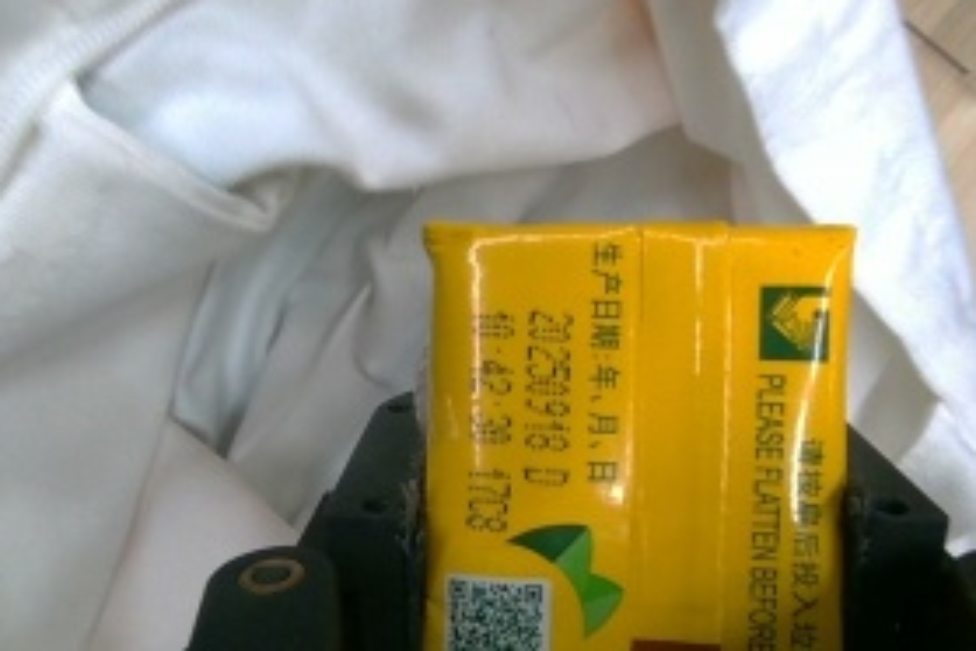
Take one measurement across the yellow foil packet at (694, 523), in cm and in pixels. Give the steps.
True size ≈ 4.2 cm
Edges: (429, 518), (838, 527)
Apparent size = √((838 − 429)² + (527 − 518)²) = 409 px
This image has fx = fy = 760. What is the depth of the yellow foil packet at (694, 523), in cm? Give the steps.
Depth = focal length × true size ÷ apparent size = 760 × 4.2 ÷ 409 = 7.8 cm
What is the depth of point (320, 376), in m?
0.227
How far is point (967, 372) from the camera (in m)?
0.161
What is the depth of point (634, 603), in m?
0.077
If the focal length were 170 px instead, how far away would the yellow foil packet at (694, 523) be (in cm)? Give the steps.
Depth = focal length × true size ÷ apparent size = 170 × 4.2 ÷ 409 = 1.7 cm
